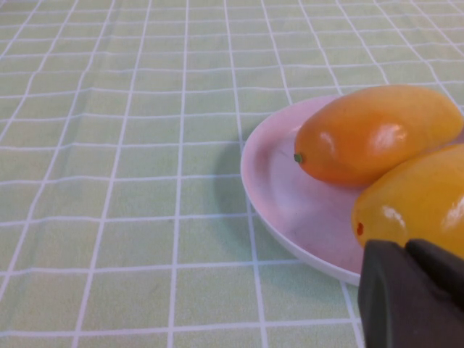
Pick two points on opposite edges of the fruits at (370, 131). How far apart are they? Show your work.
Real span: about 10.3 cm
Edges: (301, 168), (442, 95)
Span in pixels = sqrt((442 - 301)^2 + (168 - 95)^2) = 159 px
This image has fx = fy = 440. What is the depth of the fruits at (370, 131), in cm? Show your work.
Depth = focal length * real span / span in pixels = 440 * 10.3 / 159 = 28.5 cm
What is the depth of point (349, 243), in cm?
26.4
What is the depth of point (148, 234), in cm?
27.5
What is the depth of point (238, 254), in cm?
26.1
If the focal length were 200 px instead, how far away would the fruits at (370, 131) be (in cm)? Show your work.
Depth = focal length * real span / span in pixels = 200 * 10.3 / 159 = 13.0 cm
